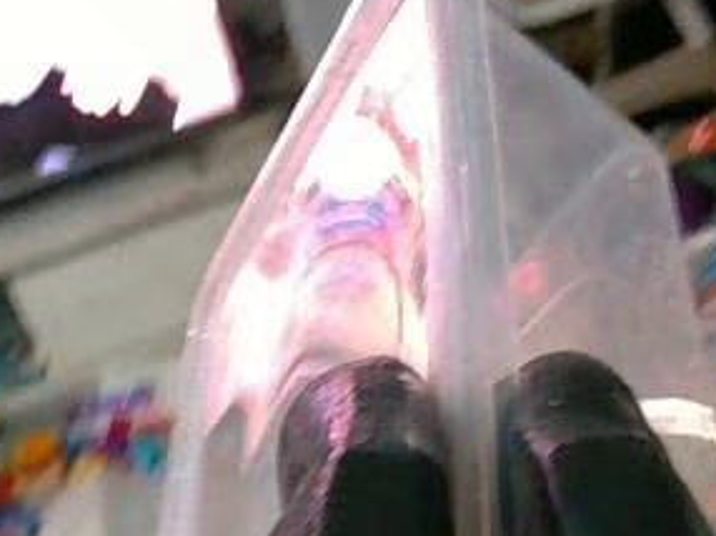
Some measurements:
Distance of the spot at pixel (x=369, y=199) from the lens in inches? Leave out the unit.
6.2

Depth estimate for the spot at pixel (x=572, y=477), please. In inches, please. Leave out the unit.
2.8

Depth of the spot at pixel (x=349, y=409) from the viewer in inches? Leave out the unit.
3.3

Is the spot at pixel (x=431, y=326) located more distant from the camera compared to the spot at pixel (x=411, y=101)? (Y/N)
N

